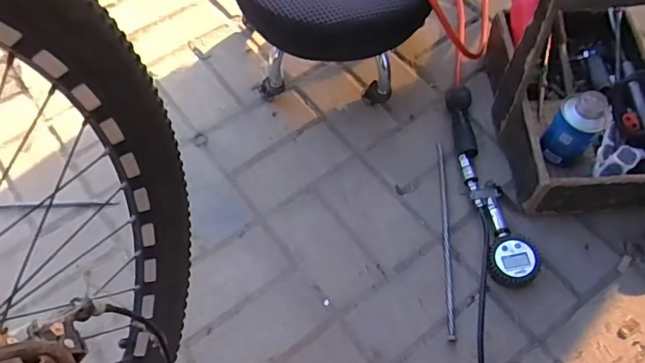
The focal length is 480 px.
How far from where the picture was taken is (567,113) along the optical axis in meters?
0.636

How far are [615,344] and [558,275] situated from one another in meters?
0.115

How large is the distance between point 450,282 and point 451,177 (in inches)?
6.84

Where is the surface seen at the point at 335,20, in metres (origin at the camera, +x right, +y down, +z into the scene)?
(0.020, -0.224, 0.689)

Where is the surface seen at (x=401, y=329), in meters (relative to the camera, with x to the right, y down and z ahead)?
(0.113, 0.211, 0.658)

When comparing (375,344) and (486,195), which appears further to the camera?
(486,195)

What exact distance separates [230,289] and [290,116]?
12.57 inches

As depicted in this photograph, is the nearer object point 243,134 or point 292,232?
point 292,232

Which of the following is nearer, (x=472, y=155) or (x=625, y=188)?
(x=625, y=188)

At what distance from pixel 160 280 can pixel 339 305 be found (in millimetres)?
283

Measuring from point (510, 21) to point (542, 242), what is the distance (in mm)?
358

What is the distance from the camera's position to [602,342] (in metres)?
0.623

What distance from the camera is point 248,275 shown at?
0.712 metres

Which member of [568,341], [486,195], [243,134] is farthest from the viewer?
[243,134]

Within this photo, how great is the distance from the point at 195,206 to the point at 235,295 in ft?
0.551

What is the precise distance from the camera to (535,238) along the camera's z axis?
0.687m

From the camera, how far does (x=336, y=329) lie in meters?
0.665

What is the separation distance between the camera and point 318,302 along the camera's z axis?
0.688 meters

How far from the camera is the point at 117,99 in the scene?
0.386 meters

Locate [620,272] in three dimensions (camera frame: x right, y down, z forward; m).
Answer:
(0.430, 0.131, 0.665)

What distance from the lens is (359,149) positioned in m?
0.820

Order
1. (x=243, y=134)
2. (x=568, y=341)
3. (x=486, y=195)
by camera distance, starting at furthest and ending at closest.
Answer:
1. (x=243, y=134)
2. (x=486, y=195)
3. (x=568, y=341)

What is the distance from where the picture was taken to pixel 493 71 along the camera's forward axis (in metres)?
0.827
